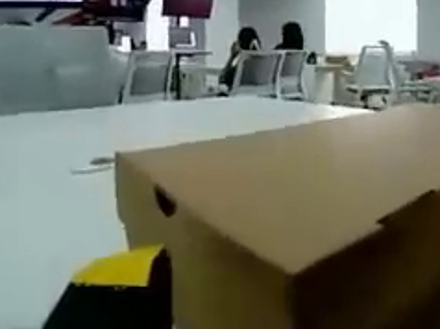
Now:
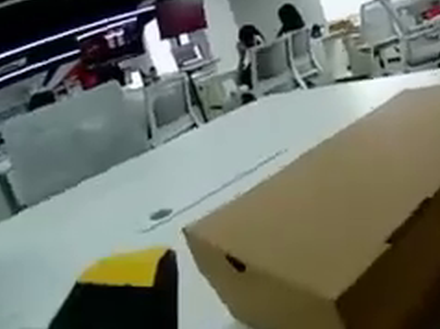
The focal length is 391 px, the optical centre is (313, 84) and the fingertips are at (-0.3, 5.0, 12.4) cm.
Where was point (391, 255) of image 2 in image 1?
[377, 243]
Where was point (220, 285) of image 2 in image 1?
[132, 221]
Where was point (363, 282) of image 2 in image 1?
[337, 264]
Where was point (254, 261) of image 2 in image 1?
[190, 203]
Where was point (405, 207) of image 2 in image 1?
[403, 195]
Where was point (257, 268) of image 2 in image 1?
[192, 212]
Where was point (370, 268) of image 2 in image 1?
[351, 248]
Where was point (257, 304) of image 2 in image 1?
[177, 273]
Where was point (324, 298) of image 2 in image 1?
[278, 270]
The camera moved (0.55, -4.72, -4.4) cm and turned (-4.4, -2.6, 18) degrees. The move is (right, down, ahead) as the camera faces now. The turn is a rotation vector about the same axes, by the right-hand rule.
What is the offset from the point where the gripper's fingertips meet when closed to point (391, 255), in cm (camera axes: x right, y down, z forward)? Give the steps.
Match in image 1: (377, 243)
Lens distortion: too large to triangulate
Depth by eye ≈ 17.0 cm
Right of the camera ≈ 3.7 cm
Down from the camera ≈ 8.1 cm
From the fingertips = (right, down, depth) - fingertips = (3.7, 8.1, 17.0) - (-0.3, 5.0, 12.4) = (4.0, 3.1, 4.6) cm
If I closed now, would that point be between the fingertips? no
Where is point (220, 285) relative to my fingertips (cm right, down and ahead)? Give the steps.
Match in image 1: (132, 221)
Lens distortion: too large to triangulate
Depth by eye ≈ 25.0 cm
Right of the camera ≈ -6.7 cm
Down from the camera ≈ 14.6 cm
From the fingertips = (right, down, depth) - fingertips = (-6.7, 14.6, 25.0) - (-0.3, 5.0, 12.4) = (-6.4, 9.6, 12.6) cm
If I closed now, would that point be between the fingertips? no
